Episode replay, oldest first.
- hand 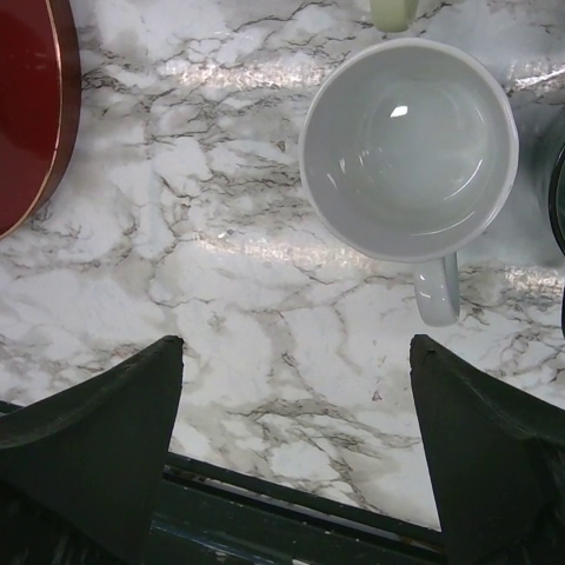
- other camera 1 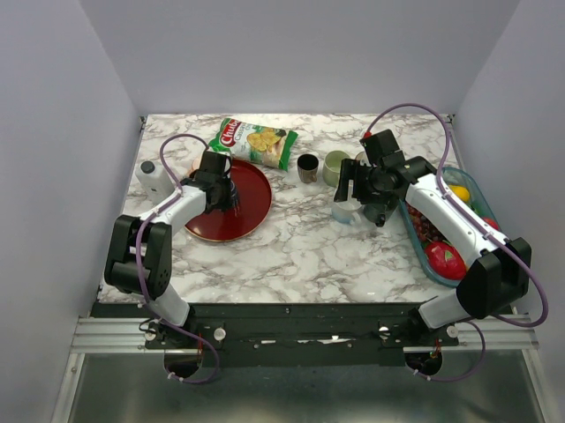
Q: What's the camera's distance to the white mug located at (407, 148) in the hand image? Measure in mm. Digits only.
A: 267
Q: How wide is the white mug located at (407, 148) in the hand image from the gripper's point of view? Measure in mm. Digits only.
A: 86
